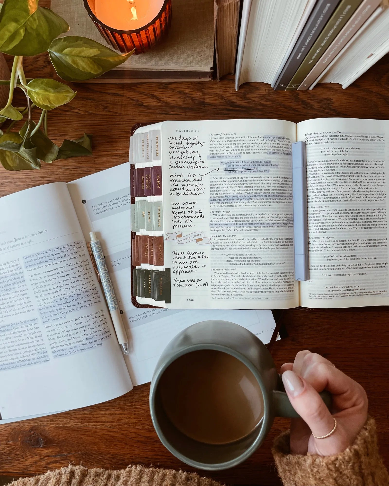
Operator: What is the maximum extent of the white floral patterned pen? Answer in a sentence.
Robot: Physically, the white floral patterned pen is about 5.7 inches in length.
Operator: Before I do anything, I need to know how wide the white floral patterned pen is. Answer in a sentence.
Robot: The white floral patterned pen is approximately 0.5 inches in width.
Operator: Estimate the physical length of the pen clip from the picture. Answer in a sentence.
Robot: In real life, the pen clip is about 1.9 inches long.
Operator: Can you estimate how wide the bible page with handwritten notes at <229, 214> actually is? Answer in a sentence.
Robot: The width of the bible page with handwritten notes at <229, 214> is 5.5 inches.
